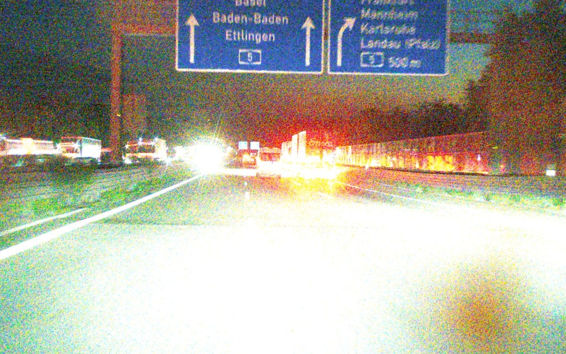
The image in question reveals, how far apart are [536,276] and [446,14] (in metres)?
27.8

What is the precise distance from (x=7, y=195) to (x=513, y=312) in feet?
38.1

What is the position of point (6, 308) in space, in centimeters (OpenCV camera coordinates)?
(-274, 124, 751)

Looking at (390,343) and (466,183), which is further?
(466,183)

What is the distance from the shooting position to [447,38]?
3610cm

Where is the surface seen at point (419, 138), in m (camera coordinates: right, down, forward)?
(10.46, -2.85, 57.74)

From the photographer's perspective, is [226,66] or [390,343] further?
[226,66]

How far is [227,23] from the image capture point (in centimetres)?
3560

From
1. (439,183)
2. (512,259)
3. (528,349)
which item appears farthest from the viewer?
(439,183)

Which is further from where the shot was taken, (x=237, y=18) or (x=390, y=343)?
(x=237, y=18)

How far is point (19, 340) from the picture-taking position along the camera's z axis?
6.35m

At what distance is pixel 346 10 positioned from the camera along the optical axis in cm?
3579

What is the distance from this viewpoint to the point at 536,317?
7.27 m

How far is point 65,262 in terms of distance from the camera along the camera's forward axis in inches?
430

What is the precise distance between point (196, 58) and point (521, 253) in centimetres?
2538

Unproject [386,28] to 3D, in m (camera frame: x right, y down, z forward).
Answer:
(4.96, -6.77, 35.96)

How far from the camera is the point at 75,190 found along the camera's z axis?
21793mm

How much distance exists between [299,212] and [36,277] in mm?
13353

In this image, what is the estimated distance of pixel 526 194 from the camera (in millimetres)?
30074

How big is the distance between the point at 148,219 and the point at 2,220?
3.50 metres

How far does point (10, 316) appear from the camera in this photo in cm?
721

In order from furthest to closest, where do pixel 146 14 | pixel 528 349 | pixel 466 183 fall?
1. pixel 466 183
2. pixel 146 14
3. pixel 528 349

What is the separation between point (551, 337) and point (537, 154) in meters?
30.0
